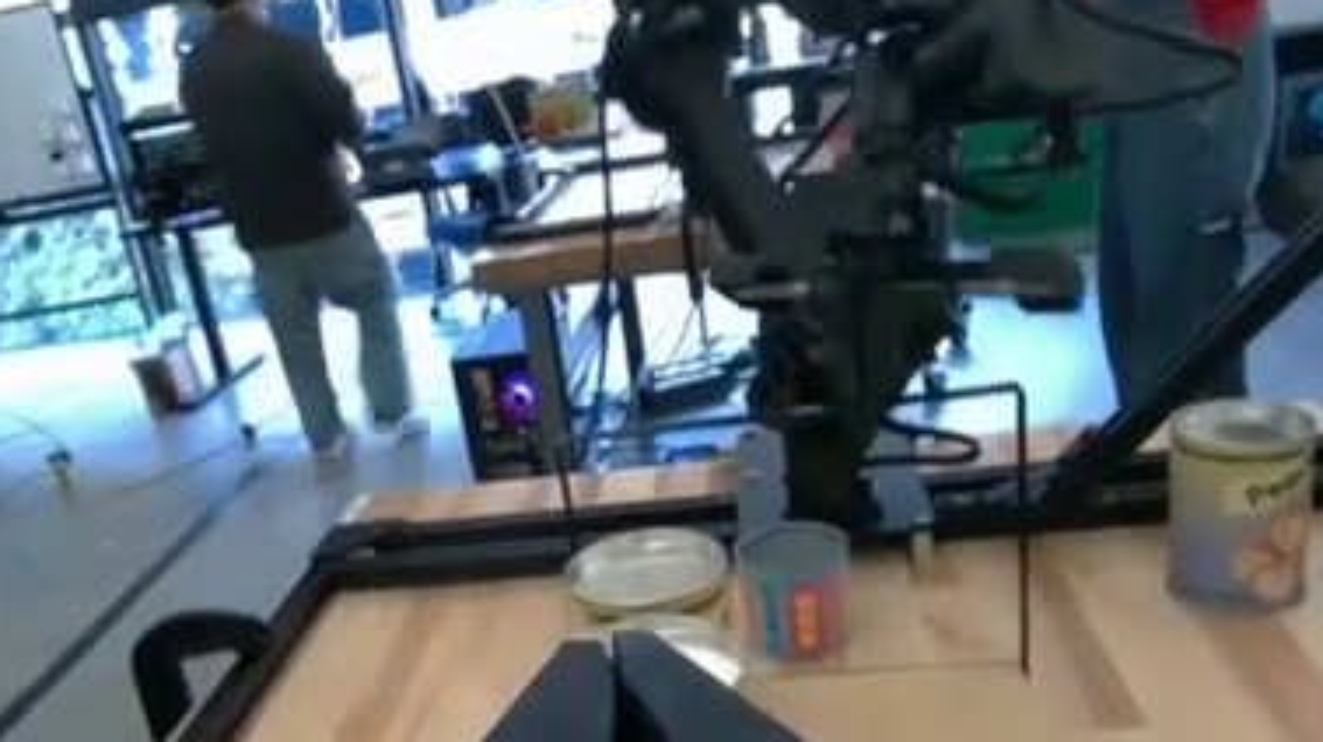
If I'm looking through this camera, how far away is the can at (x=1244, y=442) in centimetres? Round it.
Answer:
58
